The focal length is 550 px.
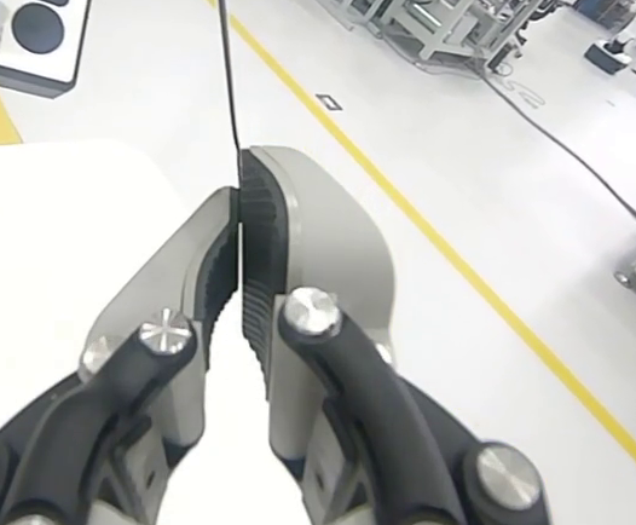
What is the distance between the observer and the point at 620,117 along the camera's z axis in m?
5.299

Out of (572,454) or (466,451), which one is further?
(572,454)

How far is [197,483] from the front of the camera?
1.347 ft

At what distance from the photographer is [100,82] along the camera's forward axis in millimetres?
1749

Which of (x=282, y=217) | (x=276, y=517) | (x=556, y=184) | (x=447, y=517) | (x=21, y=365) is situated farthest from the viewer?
(x=556, y=184)

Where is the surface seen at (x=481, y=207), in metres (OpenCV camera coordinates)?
(0.787, -0.305, 2.822)

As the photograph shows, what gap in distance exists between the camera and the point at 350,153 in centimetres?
243.5

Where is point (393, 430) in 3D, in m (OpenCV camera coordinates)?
(0.009, 0.021, 0.076)

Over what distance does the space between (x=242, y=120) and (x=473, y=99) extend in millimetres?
2306

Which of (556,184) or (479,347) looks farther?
(556,184)

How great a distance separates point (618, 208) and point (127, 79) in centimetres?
328.1

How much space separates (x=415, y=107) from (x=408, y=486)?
3.322 meters

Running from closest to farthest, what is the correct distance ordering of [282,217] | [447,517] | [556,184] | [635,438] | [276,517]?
1. [447,517]
2. [282,217]
3. [276,517]
4. [635,438]
5. [556,184]

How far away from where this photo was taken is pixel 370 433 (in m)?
0.076

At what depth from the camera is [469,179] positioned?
116.31 inches

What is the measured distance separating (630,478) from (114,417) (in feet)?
7.632

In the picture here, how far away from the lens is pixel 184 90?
2010 mm

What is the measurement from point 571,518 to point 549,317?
2.852 ft

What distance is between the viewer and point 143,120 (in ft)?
5.753

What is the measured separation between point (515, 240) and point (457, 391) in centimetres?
118.3

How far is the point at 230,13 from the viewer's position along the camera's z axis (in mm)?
2724

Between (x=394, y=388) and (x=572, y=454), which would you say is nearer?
(x=394, y=388)

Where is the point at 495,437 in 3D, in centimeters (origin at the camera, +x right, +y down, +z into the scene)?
(50.9, 50.1, 182.6)
